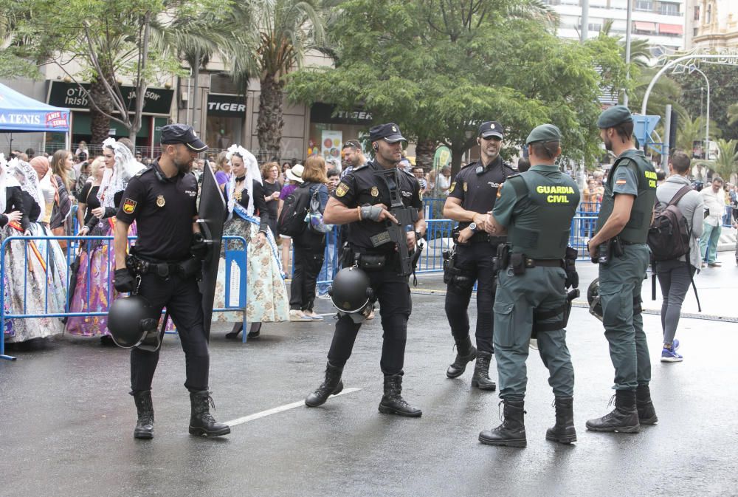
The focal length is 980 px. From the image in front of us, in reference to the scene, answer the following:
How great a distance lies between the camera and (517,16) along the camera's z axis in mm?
25578

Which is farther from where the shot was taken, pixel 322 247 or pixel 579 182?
pixel 579 182

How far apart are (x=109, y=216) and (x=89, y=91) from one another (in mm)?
21203

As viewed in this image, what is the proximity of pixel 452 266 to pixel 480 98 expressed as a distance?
15.0 metres

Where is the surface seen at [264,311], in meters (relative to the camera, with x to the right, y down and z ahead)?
(-1.06, 0.64, 9.89)

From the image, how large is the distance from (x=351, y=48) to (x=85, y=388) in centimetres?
1815

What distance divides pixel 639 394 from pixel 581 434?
586mm

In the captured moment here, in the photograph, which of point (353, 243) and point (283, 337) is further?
point (283, 337)

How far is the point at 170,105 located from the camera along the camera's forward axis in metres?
33.1

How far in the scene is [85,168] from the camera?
65.9 feet

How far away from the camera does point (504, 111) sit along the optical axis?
22516 millimetres

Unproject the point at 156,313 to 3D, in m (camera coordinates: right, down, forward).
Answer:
(-1.32, 0.40, 6.07)

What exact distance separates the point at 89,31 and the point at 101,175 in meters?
13.0

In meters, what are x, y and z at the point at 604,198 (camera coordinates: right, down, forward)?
(1.60, -0.34, 6.62)

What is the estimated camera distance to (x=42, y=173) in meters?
10.6

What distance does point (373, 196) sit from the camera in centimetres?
675

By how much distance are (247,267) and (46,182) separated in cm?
265

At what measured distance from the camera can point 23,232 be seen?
30.2 feet

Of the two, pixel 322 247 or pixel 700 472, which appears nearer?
pixel 700 472

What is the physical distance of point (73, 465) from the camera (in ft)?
17.9

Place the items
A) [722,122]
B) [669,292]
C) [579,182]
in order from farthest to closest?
[722,122], [579,182], [669,292]

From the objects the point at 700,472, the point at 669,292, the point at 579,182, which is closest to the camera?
the point at 700,472

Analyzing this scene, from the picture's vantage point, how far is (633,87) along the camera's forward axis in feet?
85.5
